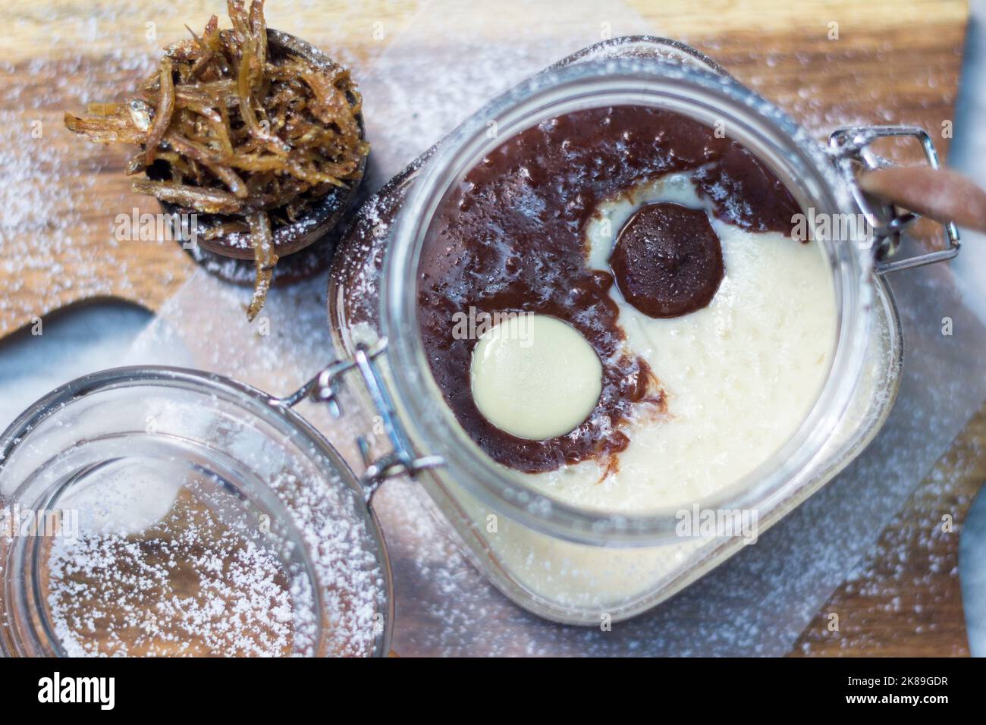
- the small wooden bowl at 289,238 observed depth: 30.3 cm
- the metal wire clasp at 381,406 distance from lens: 27.8 cm
- Distance (the glass jar at 501,496, the small wooden bowl at 289,238): 8.2 cm
- the dark chocolate disc at 667,261 depth value: 26.7 cm
- Distance (the dark chocolate disc at 667,261, the metal wire clasp at 381,406): 6.6 cm
